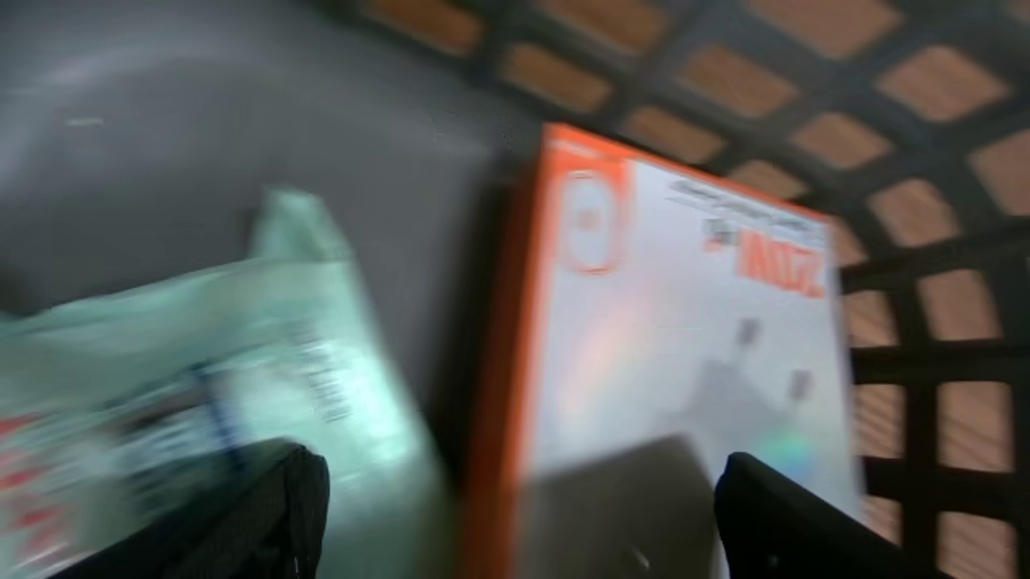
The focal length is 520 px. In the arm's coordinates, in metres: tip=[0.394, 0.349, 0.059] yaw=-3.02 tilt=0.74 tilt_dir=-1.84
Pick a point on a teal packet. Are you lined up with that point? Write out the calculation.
Teal packet: pixel (166, 375)
Where the gripper would land if it went straight down: (512, 476)
Error right in the image ≈ -0.062 m
Error up in the image ≈ 0.017 m
Image right, in the arm's axes = (cos(yaw), sin(yaw)) = (cos(-3.02), sin(-3.02)) = (-0.993, -0.121)
Image up, in the arm's axes = (-sin(yaw), cos(yaw)) = (0.121, -0.993)
Move = error right × image right + error up × image up = -0.062 × (-0.993, -0.121) + 0.017 × (0.121, -0.993) = (0.064, -0.009) m
Target = tip + move = (0.394, 0.349) + (0.064, -0.009) = (0.458, 0.340) m
Distance to move = √(0.064² + (-0.009)²) = 0.065 m
Lined up (within 0.02 m)? 0.065 ≥ 0.02, so no
